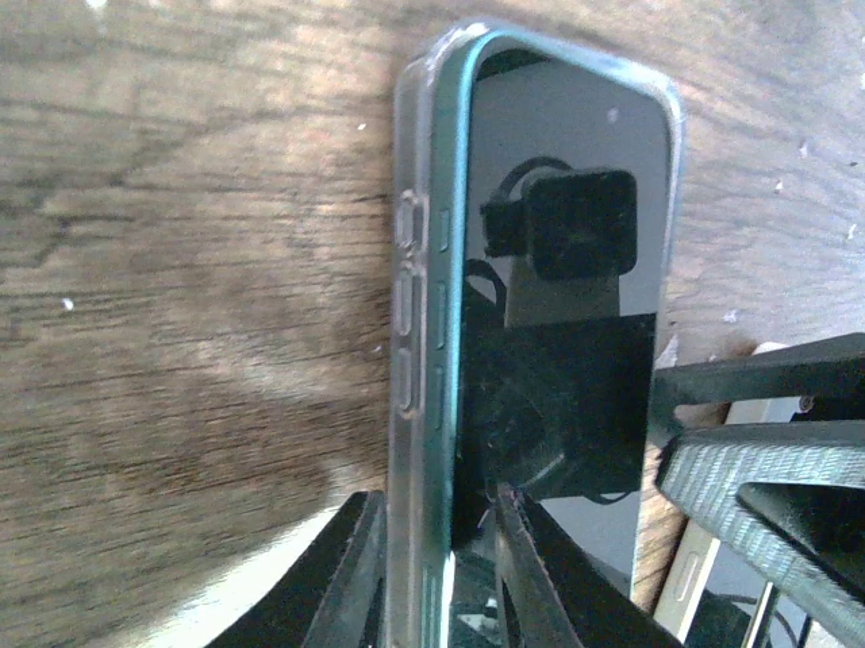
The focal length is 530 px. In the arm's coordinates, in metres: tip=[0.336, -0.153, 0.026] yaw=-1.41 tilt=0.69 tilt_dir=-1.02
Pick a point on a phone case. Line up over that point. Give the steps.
Phone case: at (434, 88)
Spot straight below the gripper: (436, 518)
Offset right in the image ≈ 0.004 m
Offset up in the image ≈ 0.075 m
Image right, in the arm's axes = (cos(yaw), sin(yaw)) = (cos(-1.41), sin(-1.41)) = (0.160, -0.987)
Image up, in the arm's axes = (-sin(yaw), cos(yaw)) = (0.987, 0.160)
Move = offset right · image right + offset up · image up = 0.004 · (0.160, -0.987) + 0.075 · (0.987, 0.160) = (0.075, 0.008) m
New position = tip + move = (0.336, -0.153) + (0.075, 0.008) = (0.411, -0.145) m
Distance to move = √(0.075² + 0.008²) = 0.075 m
Already lined up (within 0.02 m)? 0.075 ≥ 0.02, so no
